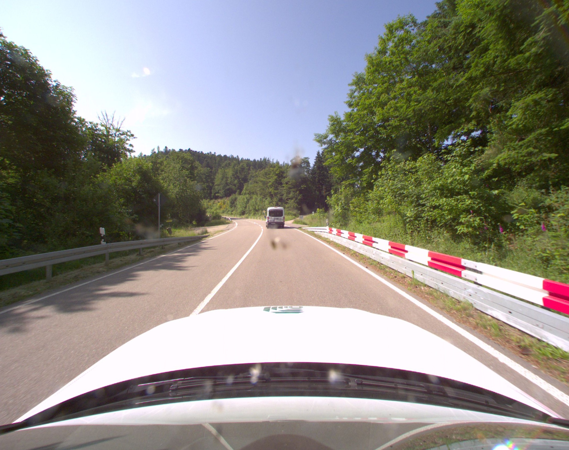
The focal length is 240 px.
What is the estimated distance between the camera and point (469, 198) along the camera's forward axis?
736cm

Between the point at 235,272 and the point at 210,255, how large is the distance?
3327mm

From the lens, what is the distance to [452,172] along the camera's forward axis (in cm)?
777

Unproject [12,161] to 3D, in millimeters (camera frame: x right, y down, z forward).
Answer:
(-16541, -3823, 14350)

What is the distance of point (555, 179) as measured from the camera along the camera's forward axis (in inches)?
258

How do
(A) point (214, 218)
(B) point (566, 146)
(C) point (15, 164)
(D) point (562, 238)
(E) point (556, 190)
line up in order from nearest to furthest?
(D) point (562, 238) < (E) point (556, 190) < (B) point (566, 146) < (C) point (15, 164) < (A) point (214, 218)

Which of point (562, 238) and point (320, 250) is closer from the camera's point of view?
point (562, 238)

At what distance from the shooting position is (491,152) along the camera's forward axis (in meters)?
8.70

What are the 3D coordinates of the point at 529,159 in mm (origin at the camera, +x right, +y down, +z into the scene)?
(6270, -1670, 6313)

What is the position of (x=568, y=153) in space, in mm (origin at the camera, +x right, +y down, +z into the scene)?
(7462, -1871, 6505)

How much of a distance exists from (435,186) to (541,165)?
246 centimetres

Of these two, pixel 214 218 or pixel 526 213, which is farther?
pixel 214 218

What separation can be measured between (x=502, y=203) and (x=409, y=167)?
570 centimetres

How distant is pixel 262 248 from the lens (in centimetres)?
1113

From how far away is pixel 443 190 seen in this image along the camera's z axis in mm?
9490

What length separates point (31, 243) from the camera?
394 inches

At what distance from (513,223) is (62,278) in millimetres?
11765

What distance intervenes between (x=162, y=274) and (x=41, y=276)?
430 cm

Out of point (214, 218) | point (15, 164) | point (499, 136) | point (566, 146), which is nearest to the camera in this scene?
point (566, 146)

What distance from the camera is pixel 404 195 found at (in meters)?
11.8

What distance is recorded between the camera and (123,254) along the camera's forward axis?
1168 cm

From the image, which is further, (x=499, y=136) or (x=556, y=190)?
(x=499, y=136)

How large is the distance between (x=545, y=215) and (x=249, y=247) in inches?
389
